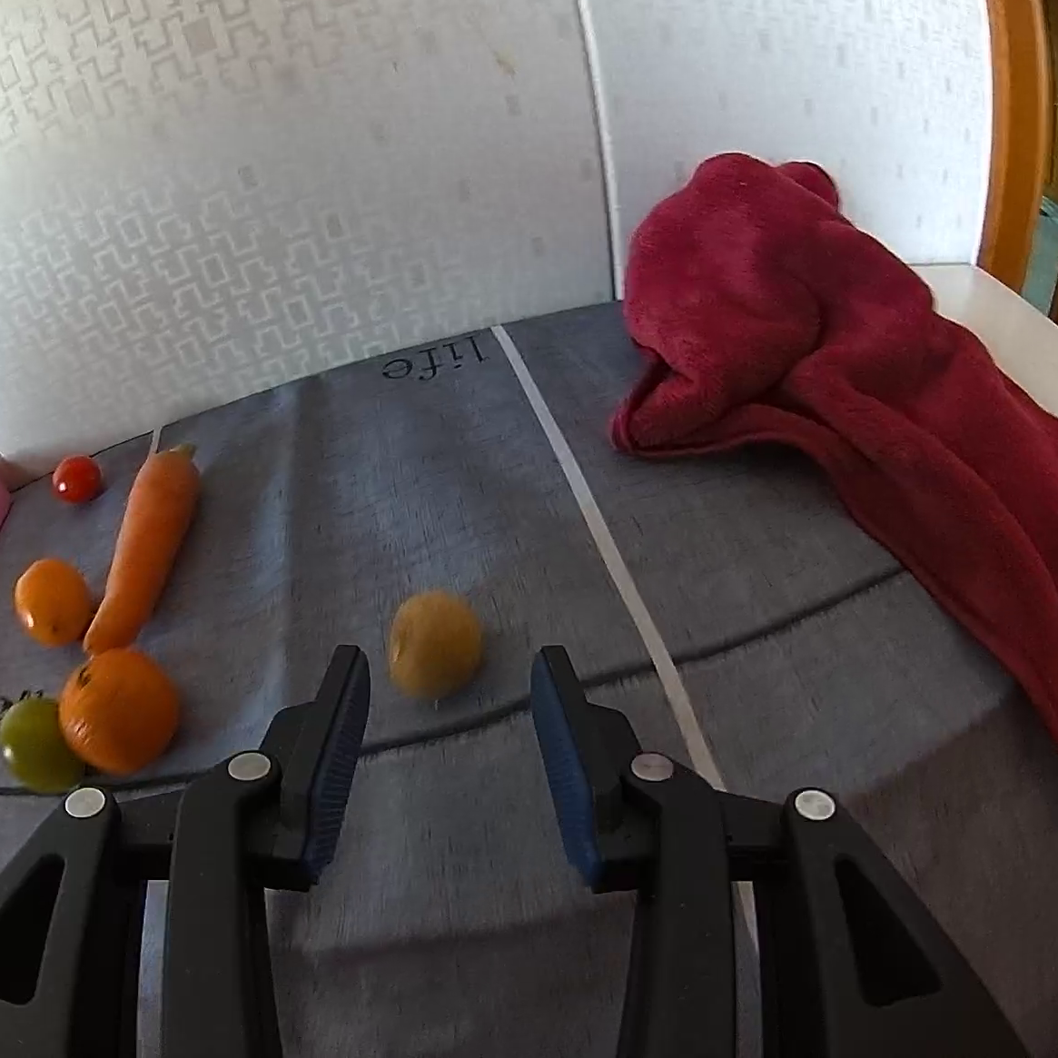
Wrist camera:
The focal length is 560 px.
If this photo were rotated 180 degrees, would the red towel @ column 914, row 422 end up right of centre?
A. yes B. no
B. no
Turning the image 90 degrees counterclockwise, in which half would the red towel @ column 914, row 422 land, bottom or top?
A. top B. bottom
A. top
